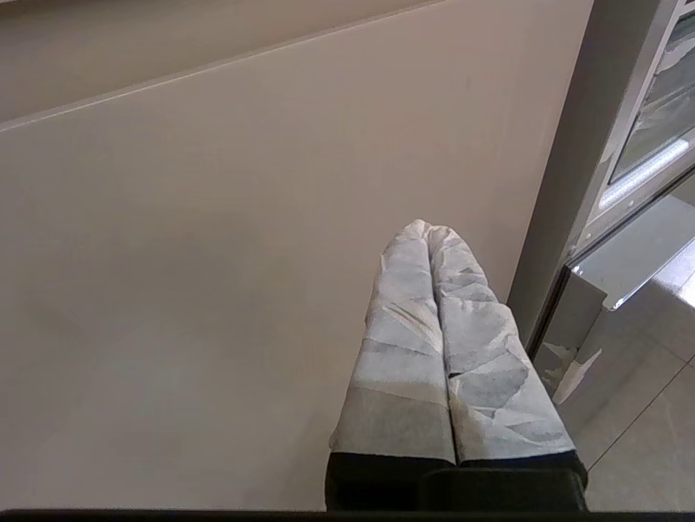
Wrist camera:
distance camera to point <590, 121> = 35.1 cm
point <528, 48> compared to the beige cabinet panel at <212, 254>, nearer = The beige cabinet panel at <212, 254>
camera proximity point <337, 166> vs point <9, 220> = Point <9, 220>
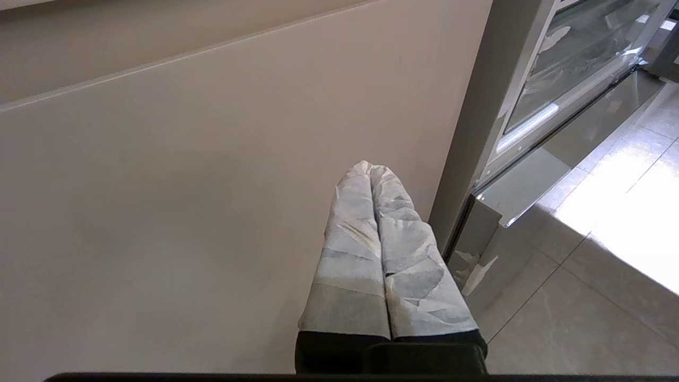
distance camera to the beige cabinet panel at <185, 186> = 21.3 cm
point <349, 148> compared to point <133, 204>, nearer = Point <133, 204>
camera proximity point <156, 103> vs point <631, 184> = Point <156, 103>
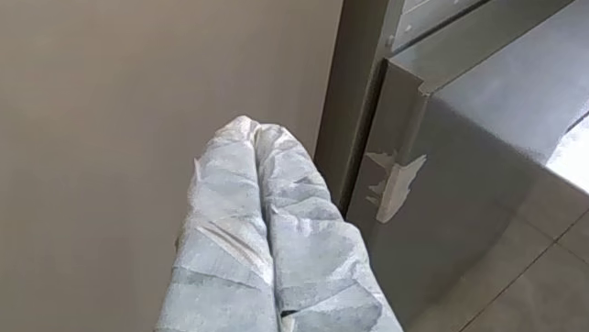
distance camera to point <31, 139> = 36.4 cm
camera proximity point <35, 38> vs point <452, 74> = Point <35, 38>
